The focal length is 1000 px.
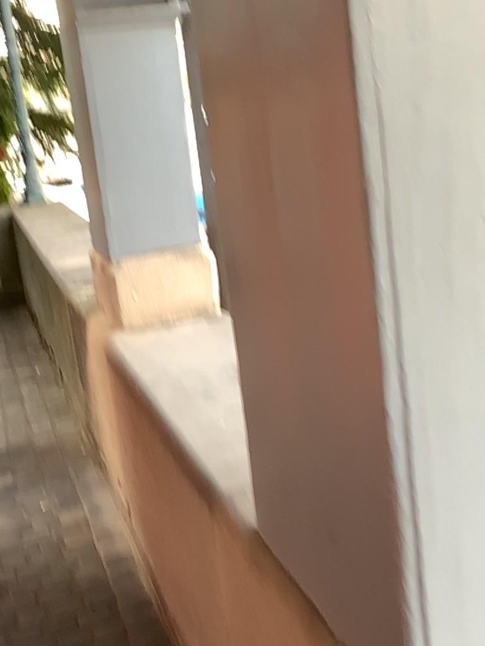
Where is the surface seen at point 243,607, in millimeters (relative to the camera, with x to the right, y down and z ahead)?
(1, 485, 1693)

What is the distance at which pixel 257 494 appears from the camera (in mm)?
1542

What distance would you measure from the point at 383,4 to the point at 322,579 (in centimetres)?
74

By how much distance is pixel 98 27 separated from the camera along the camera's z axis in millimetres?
2949

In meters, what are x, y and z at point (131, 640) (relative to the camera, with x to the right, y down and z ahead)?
(-0.30, 0.86, 2.66)

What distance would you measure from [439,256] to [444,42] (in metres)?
0.20

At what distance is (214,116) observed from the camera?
141cm

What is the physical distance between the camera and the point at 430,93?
96cm

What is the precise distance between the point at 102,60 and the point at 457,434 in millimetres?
2236

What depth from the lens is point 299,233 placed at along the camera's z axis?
1167 mm

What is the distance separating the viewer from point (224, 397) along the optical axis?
2.22m

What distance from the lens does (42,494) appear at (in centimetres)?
374

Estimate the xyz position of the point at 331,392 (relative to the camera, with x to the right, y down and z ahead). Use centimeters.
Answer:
(10, 8, 116)

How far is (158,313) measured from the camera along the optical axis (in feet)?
10.3

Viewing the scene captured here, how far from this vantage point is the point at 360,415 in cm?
109
